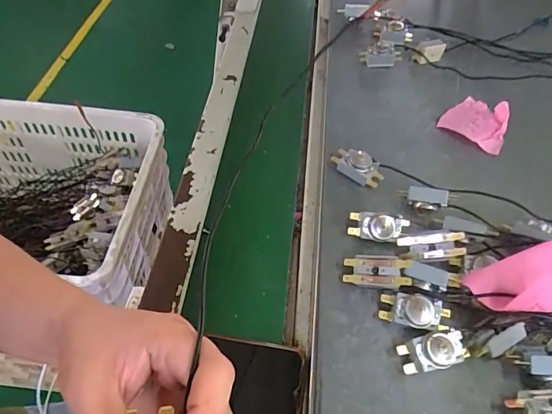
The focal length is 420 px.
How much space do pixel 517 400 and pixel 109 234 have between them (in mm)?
568

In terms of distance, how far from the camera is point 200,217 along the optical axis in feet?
1.526

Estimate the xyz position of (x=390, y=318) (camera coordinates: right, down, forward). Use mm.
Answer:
(99, 97, 369)

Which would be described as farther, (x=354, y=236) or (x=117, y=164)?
(x=117, y=164)

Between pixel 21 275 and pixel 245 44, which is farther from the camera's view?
pixel 245 44

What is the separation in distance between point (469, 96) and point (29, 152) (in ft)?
2.599

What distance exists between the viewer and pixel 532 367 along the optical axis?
0.340 meters

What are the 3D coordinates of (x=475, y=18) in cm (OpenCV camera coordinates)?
(41.1, -38.8, 88.0)

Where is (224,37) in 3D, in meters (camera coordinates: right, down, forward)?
(-0.091, -0.297, 0.734)

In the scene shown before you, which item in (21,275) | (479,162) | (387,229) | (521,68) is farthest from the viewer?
(521,68)

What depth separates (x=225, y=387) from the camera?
178 mm

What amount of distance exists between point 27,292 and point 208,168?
0.271 m

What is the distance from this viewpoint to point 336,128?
53.9 centimetres

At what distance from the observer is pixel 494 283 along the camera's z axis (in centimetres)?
36.4

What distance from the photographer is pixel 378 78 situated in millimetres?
605

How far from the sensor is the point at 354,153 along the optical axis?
0.472 m

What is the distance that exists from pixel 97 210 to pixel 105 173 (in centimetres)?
7.6

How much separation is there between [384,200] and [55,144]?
0.657m

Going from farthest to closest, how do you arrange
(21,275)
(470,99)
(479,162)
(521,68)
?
(521,68) → (470,99) → (479,162) → (21,275)

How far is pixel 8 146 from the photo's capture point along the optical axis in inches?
31.95

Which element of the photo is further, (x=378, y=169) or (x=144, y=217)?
(x=144, y=217)

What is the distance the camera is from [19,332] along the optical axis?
26.9cm

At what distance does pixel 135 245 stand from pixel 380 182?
1.363ft
